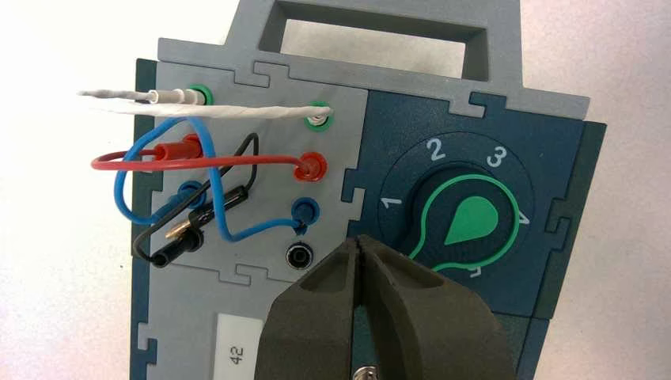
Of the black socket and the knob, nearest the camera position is the knob.
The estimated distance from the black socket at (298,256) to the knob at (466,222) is 3.2 in.
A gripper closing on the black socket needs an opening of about 0.5 in.
